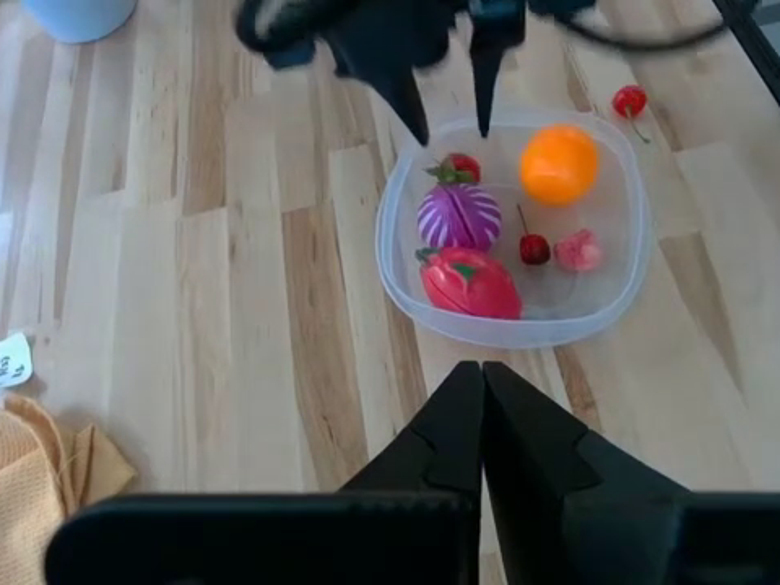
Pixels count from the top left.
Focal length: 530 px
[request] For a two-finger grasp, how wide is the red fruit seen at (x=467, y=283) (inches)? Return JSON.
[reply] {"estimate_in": 1.6}
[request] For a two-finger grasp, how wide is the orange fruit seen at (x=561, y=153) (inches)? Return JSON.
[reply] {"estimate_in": 2.1}
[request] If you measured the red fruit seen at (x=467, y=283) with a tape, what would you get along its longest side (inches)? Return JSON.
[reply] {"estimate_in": 2.4}
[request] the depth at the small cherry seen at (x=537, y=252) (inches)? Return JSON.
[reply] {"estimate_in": 14.2}
